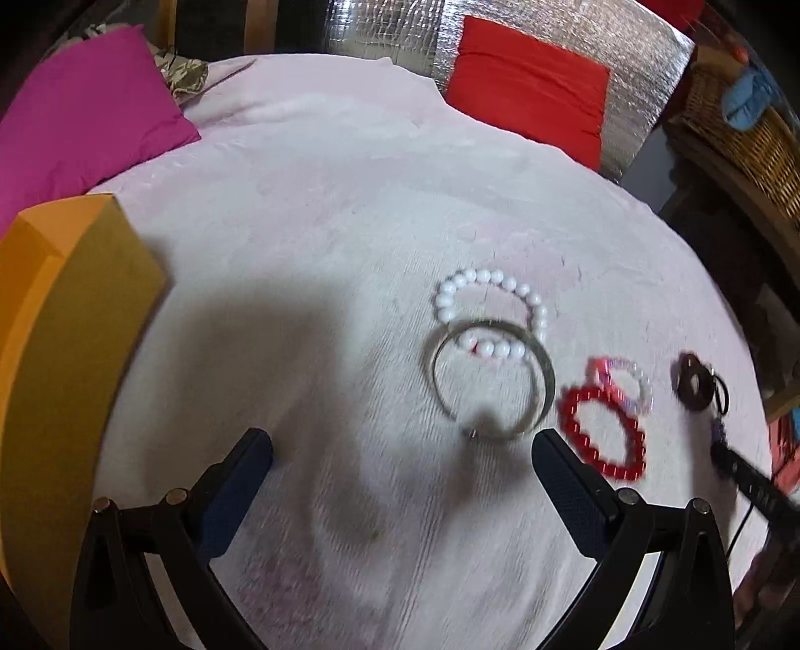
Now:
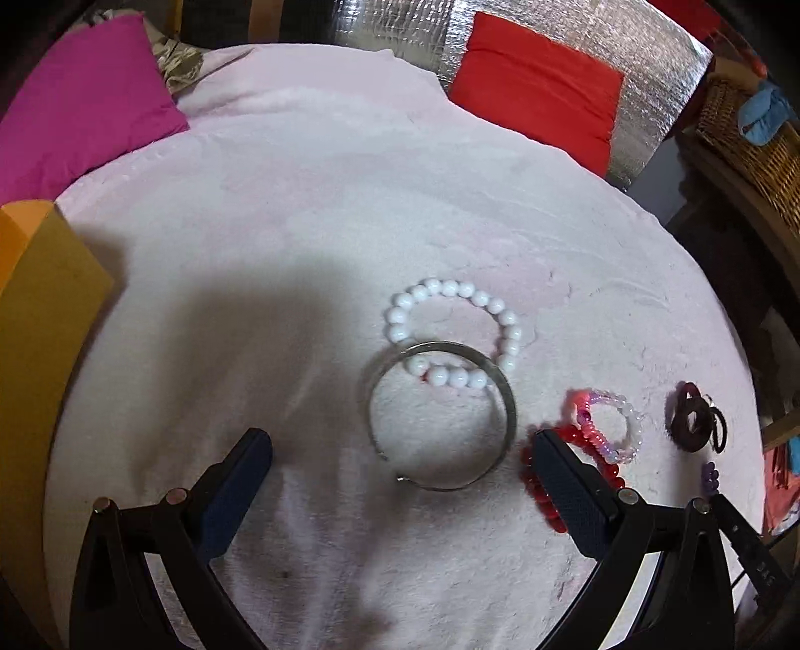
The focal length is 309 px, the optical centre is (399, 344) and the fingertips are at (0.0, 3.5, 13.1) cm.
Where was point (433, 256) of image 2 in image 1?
[464, 249]
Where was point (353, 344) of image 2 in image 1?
[409, 326]
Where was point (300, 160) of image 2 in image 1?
[325, 165]
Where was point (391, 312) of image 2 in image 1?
[438, 298]
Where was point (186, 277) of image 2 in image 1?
[238, 272]
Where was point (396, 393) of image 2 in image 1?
[452, 364]
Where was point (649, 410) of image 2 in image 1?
[657, 375]
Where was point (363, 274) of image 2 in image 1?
[406, 267]
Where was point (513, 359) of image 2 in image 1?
[543, 331]
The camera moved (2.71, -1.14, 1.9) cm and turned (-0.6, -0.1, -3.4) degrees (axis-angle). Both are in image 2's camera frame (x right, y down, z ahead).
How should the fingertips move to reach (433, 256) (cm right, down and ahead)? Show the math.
Same point in image 1: (464, 249)
Lens distortion: too large to triangulate
Estimated depth ≈ 17.6 cm
Right of the camera ≈ 2.0 cm
Down from the camera ≈ -5.2 cm
From the fingertips = (right, down, depth) - fingertips = (2.0, -5.2, 17.6) - (0.0, 3.5, 13.1) = (2.0, -8.7, 4.5) cm
Between the fingers? no
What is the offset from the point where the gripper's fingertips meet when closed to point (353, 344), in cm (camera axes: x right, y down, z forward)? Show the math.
Same point in image 1: (409, 326)
Lens distortion: small
Without the rotation = (409, 326) rotated by (0.6, 0.1, 3.4) degrees = (411, 323)
Disparity in x = 411 - 353 = 58 px
Pixels from centre = 411 - 399 = 12 px
Depth = (focal length * move right - pixels from centre * move ahead) / disparity = (309 * 2.71 - 12 * 1.9) / 58 = (837.39 - 22.8) / 58 = 814.59 / 58 = 14.0 cm
Right of the camera = (x - centre x) * depth / focal length = (353 - 399) * 14.0 / 309 = -2.1 cm
Down from the camera = (y - centre y) * depth / focal length = (344 - 344) * 14.0 / 309 = 0.0 cm
From the fingertips = (right, down, depth) - fingertips = (-2.1, 0.0, 14.0) - (0.0, 3.5, 13.1) = (-2.1, -3.5, 0.9) cm
Between the fingers? no
